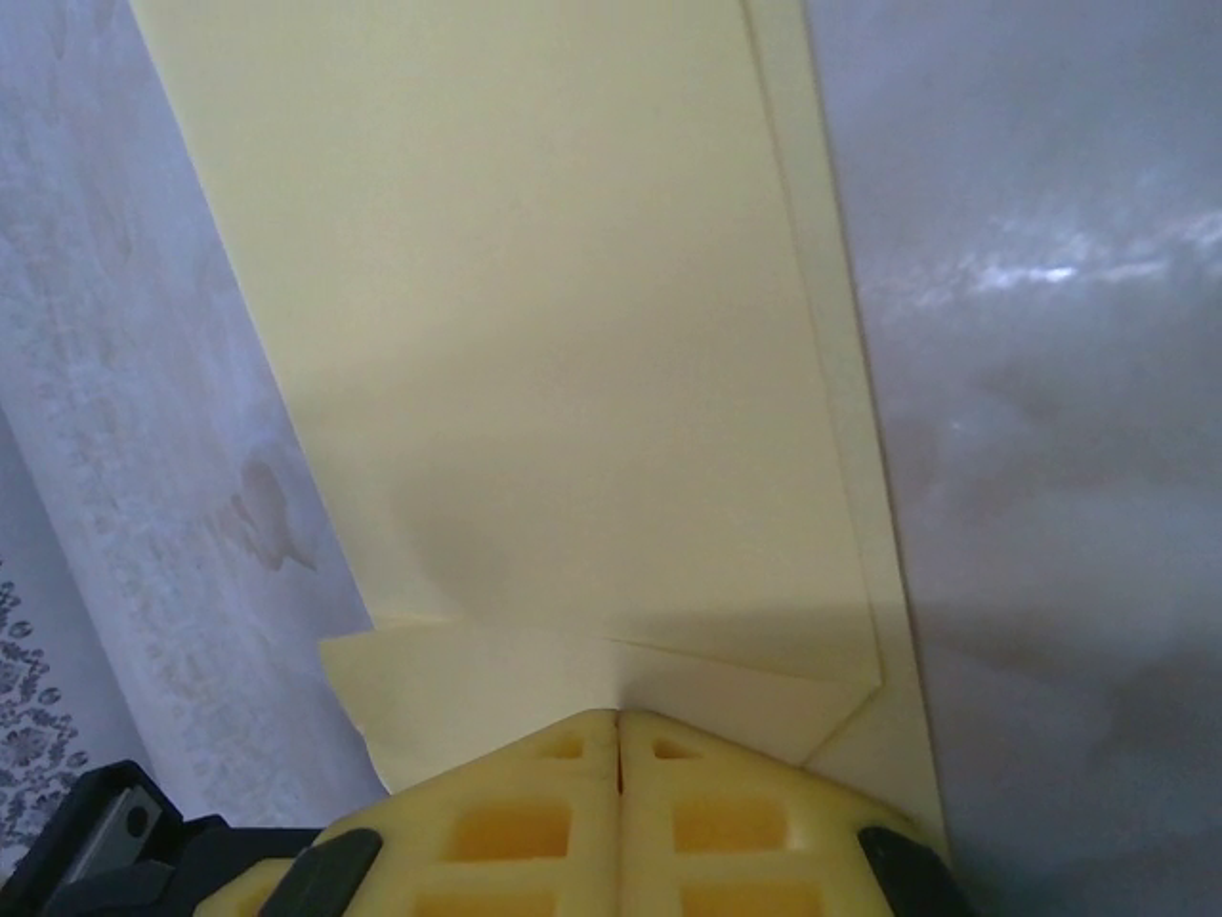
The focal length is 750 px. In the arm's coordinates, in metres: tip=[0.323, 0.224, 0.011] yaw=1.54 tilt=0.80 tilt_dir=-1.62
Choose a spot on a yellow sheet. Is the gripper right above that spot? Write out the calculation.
Yellow sheet: at (531, 230)
Where the gripper would land: (628, 741)
Offset right in the image ≈ -0.012 m
Offset up in the image ≈ 0.062 m
Image right, in the arm's axes = (cos(yaw), sin(yaw)) = (cos(1.54), sin(1.54)) = (0.031, 1.000)
Image up, in the arm's axes = (-sin(yaw), cos(yaw)) = (-1.000, 0.031)
Move = offset right * image right + offset up * image up = -0.012 * (0.031, 1.000) + 0.062 * (-1.000, 0.031) = (-0.062, -0.010) m
Target = tip + move = (0.323, 0.224) + (-0.062, -0.010) = (0.261, 0.214) m
Distance to move = sqrt((-0.062)^2 + (-0.010)^2) = 0.063 m
Lined up (within 0.02 m)? 0.063 >= 0.02, so no
